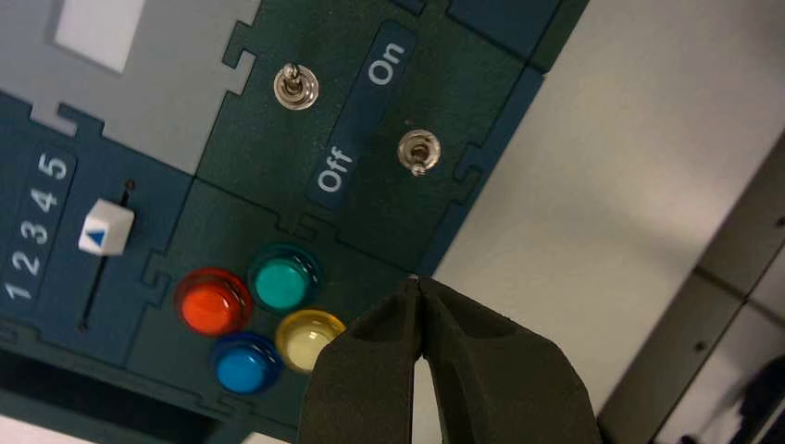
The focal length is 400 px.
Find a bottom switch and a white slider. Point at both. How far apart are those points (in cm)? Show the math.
Bottom switch: pixel (418, 151), depth ≈ 16.3 cm
White slider: pixel (105, 228), depth ≈ 15.1 cm
Offset across the image ≈ 12.3 cm
Depth offset = 16.3 - 15.1 = 1.2 cm
Distance = sqrt(offset across the image^2 + depth offset^2) = sqrt(12.3^2 + 1.2^2) = 12.4 cm
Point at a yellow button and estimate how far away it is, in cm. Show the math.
Pixel: (305, 336)
Edge pixels: (283, 361), (325, 311)
Size in the image = sqrt((325 - 283)^2 + (361 - 311)^2) = 65 px
True size ≈ 3.1 cm
Distance from the camera = focal length * true size / size in the image = 400 * 3.1 / 65 = 19.1 cm
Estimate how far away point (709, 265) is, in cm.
39.5
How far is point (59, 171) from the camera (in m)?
0.157
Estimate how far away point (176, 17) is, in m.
0.145
